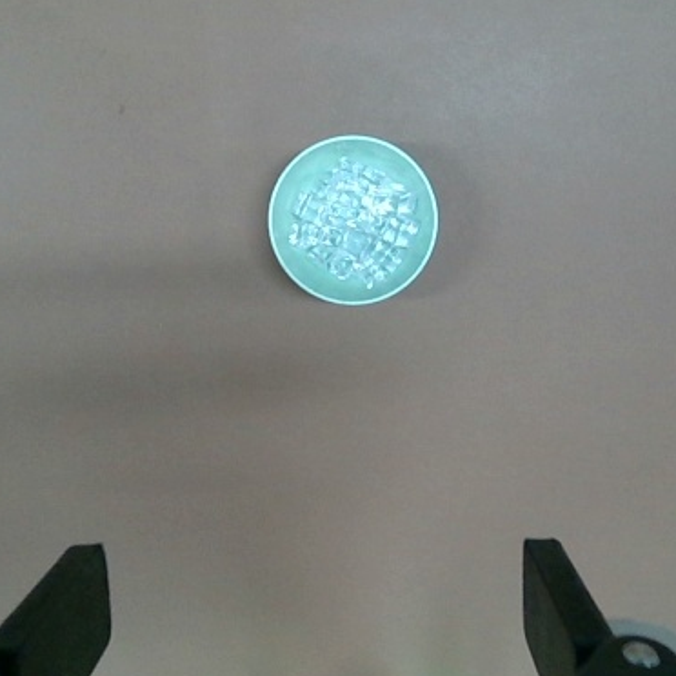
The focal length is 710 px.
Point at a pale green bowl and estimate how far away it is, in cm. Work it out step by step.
Pixel: (324, 157)
Edges: (269, 220), (437, 220)
Size in pixels = 437 - 269 = 168 px
Real size: about 13.5 cm
Depth = focal length * real size / size in pixels = 710 * 13.5 / 168 = 57.1 cm
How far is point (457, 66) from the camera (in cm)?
58.5
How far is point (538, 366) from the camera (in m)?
0.636
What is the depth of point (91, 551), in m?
0.153
